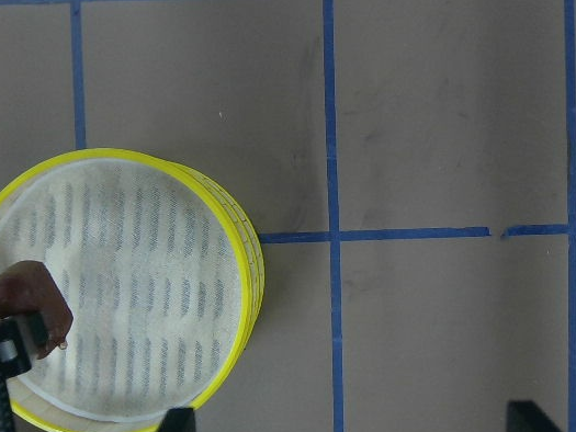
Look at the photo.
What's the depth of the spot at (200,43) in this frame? 495 mm
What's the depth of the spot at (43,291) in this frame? 392 mm
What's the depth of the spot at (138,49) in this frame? 497 mm
